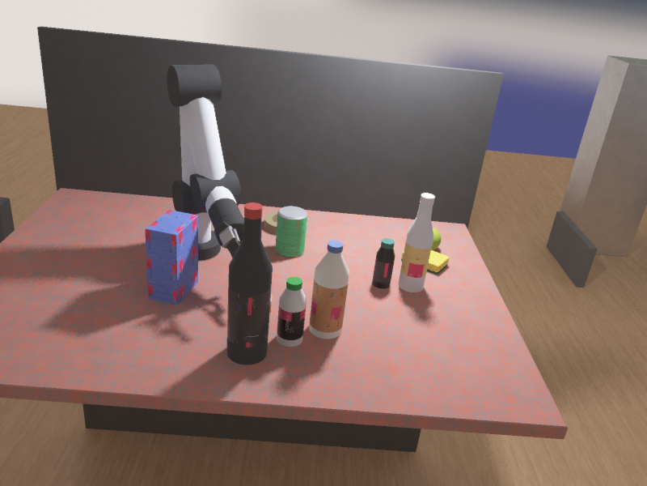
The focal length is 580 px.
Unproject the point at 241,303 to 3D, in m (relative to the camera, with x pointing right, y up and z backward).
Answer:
(-0.142, -0.104, -1.004)

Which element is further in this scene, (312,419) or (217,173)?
(217,173)

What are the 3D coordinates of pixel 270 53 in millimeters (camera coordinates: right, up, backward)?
(-138, 494, -1509)

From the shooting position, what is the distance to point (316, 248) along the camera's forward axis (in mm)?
1501

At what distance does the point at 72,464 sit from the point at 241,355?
126.8 cm

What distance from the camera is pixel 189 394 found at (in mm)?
982

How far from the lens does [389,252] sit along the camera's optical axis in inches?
51.75

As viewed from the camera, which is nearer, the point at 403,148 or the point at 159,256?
the point at 159,256

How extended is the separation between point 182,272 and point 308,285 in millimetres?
292

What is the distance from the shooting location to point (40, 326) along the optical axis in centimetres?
110.7

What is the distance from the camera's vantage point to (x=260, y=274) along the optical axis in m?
0.984

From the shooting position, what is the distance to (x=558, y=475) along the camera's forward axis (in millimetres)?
2122

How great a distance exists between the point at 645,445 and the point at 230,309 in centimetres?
204.7

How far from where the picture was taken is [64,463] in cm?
196.1

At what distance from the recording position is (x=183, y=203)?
1313mm

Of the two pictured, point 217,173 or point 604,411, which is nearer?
point 217,173

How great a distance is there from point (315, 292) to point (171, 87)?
54.8 cm
